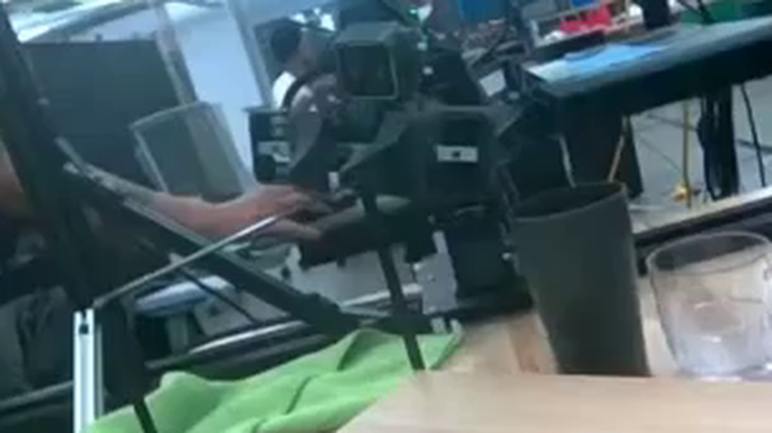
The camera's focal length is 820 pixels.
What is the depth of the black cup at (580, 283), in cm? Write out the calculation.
True size ≈ 6.8 cm
Endpoints: (530, 290), (635, 277)
Apparent size = √((635 - 530)² + (290 - 277)²) = 106 px
Distance = focal length × true size / apparent size = 820 × 6.8 / 106 = 52.6 cm
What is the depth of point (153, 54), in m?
2.70
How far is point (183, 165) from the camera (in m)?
2.51
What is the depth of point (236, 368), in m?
0.80
